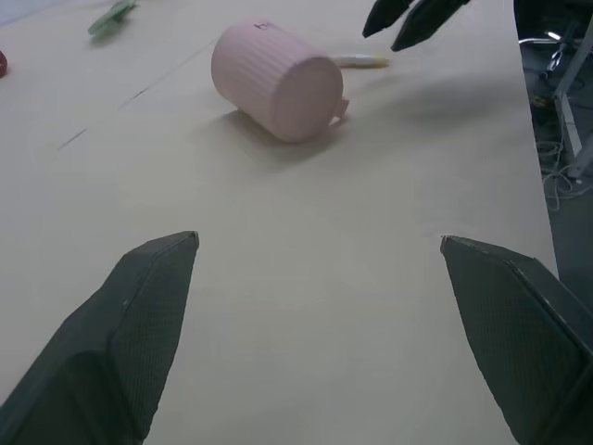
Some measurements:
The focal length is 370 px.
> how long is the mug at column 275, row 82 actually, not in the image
10.7 cm
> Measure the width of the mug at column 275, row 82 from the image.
6.5 cm
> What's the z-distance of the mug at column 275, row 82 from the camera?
24.8 cm
